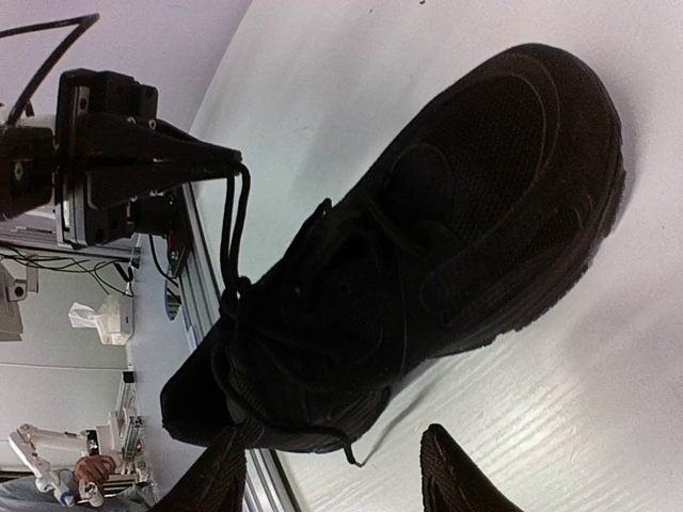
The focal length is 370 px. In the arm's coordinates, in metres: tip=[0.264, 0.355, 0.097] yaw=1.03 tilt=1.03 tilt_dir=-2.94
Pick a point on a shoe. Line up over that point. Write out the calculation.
Shoe: pixel (485, 210)
Going straight down, the gripper lands at: (495, 390)
Gap right in the image ≈ 0.030 m (measured in the arm's xy plane; from this camera angle, the point appears left of the landing spot)
Gap up in the image ≈ 0.066 m
Image right, in the arm's axes = (cos(yaw), sin(yaw)) = (cos(1.03), sin(1.03)) = (0.515, 0.857)
Image up, in the arm's axes = (-sin(yaw), cos(yaw)) = (-0.857, 0.515)
Move = gap right × image right + gap up × image up = 0.030 × (0.515, 0.857) + 0.066 × (-0.857, 0.515) = (-0.041, 0.060) m
Target = tip + move = (0.264, 0.355) + (-0.041, 0.060) = (0.223, 0.415) m
Distance to move = √((-0.041)² + 0.060²) = 0.073 m
Lined up to begin with (within 0.02 m)? 0.073 ≥ 0.02, so no
